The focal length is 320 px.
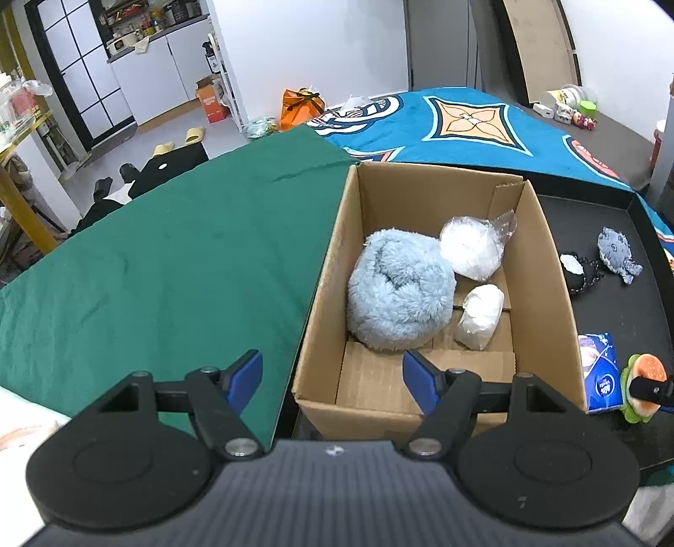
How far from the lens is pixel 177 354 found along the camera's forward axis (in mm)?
289

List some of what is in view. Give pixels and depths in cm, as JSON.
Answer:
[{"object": "teal patterned blanket", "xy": [476, 126], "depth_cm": 45.6}, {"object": "fluffy pale-blue ball", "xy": [398, 295], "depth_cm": 20.2}, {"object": "cardboard box", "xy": [560, 320], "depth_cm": 15.1}]

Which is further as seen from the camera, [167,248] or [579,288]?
[167,248]

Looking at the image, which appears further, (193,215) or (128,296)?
(193,215)

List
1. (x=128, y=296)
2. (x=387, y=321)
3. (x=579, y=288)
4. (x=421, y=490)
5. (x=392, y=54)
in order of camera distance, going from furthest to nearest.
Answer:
(x=392, y=54), (x=128, y=296), (x=579, y=288), (x=387, y=321), (x=421, y=490)

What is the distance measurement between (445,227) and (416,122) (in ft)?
1.117

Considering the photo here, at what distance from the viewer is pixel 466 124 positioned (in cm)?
46.4

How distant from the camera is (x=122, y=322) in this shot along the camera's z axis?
32.7 centimetres

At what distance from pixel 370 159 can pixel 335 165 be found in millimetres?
54

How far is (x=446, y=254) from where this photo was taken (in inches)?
9.00

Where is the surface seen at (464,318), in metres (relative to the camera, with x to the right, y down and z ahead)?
(0.097, 0.028, 0.216)

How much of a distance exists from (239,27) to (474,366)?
1.453 m

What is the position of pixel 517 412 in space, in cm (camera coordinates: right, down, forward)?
(4.8, 3.5, 6.6)

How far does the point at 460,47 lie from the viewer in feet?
3.222

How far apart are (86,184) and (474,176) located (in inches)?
102.52

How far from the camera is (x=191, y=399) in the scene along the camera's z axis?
0.078 metres

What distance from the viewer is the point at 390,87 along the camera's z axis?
1448mm

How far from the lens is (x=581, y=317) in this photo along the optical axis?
0.231 m
